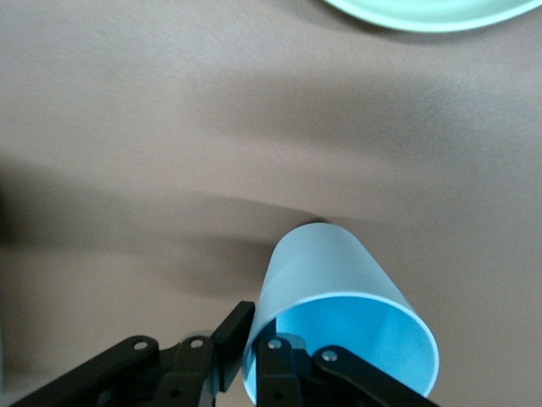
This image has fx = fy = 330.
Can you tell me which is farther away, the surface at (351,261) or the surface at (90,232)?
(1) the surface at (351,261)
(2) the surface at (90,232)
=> (2) the surface at (90,232)
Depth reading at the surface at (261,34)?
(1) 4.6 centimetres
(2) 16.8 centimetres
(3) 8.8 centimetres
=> (2) 16.8 centimetres
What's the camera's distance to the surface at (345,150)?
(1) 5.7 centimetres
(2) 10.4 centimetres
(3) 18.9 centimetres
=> (3) 18.9 centimetres
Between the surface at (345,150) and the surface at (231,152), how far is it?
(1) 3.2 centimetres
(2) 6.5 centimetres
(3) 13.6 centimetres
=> (2) 6.5 centimetres
